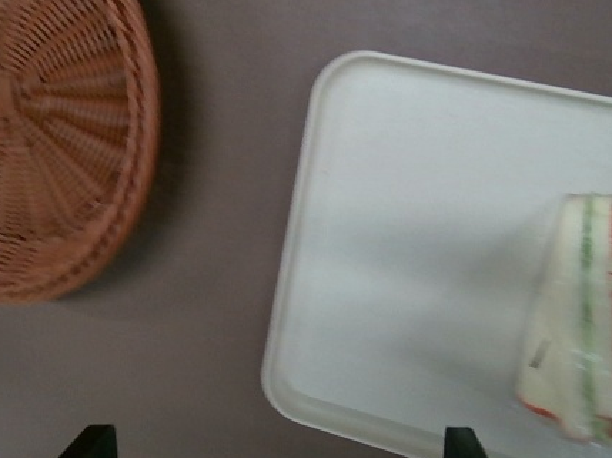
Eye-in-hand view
depth reading for the spot at pixel x=395, y=281 (inches) = 14.7
depth to the spot at pixel x=394, y=354 (inches) = 15.2
the spot at pixel x=308, y=444 or the spot at pixel x=388, y=154 in front = spot at pixel x=388, y=154
estimated depth of the spot at pixel x=56, y=186 (inches) = 16.5
